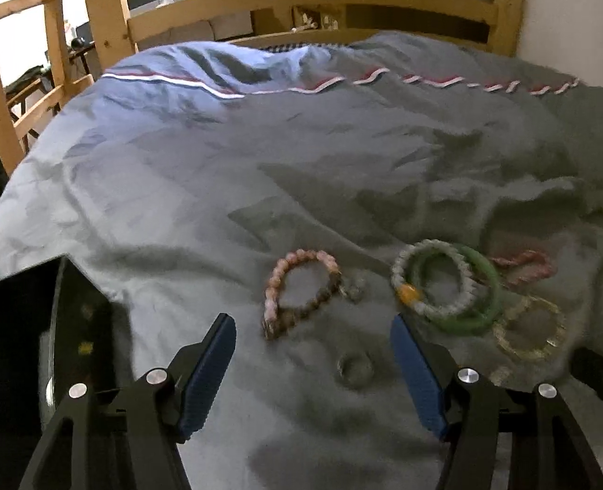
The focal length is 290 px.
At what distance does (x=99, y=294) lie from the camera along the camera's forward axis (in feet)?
0.601

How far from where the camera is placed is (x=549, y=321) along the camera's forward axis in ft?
0.522

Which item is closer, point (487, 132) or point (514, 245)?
point (514, 245)

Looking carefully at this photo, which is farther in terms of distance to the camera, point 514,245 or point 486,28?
point 486,28

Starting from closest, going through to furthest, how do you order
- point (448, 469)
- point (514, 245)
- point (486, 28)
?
point (448, 469) → point (514, 245) → point (486, 28)

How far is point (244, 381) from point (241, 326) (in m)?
0.036

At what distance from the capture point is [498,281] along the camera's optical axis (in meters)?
0.186

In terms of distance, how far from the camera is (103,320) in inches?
6.95

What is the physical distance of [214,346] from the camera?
0.093 m

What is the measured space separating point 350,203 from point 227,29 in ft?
5.949

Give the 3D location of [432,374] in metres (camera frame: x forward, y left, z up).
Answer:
(0.073, -0.038, -0.038)

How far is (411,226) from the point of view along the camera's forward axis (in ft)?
0.719

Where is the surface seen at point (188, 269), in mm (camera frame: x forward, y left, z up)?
(200, 82, -18)

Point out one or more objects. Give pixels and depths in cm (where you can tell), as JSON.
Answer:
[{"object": "white bead bracelet", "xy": [412, 265]}, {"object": "open black box", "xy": [12, 359]}, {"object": "small ring", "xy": [355, 366]}, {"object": "green bangle", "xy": [492, 298]}, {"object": "grey duvet", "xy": [271, 161], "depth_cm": 25.2}]

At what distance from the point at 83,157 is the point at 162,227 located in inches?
6.33

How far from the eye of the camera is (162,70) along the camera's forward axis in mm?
342

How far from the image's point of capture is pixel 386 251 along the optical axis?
212 mm

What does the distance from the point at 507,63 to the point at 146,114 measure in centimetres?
65.6
